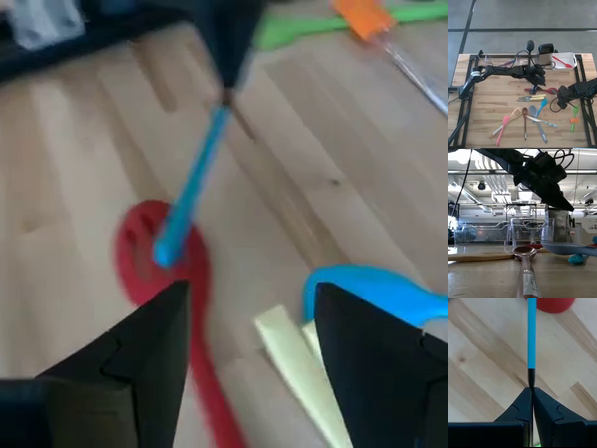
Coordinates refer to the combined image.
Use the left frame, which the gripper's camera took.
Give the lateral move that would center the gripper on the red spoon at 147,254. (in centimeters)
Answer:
left: 5.1 centimeters
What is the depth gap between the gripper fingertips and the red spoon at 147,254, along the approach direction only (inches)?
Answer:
4.6 inches
